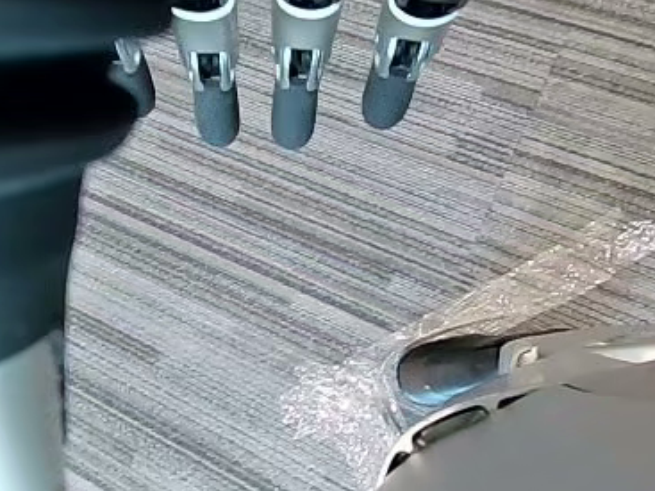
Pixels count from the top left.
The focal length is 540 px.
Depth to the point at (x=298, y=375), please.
Depth: 575 millimetres.
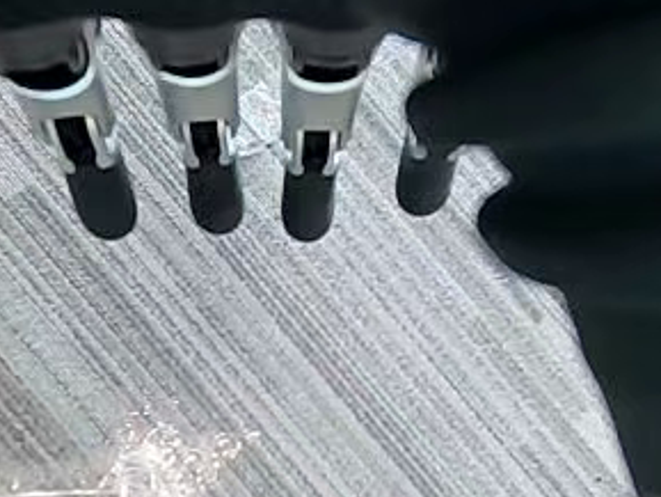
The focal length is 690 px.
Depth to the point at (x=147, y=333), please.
Depth: 567 millimetres.
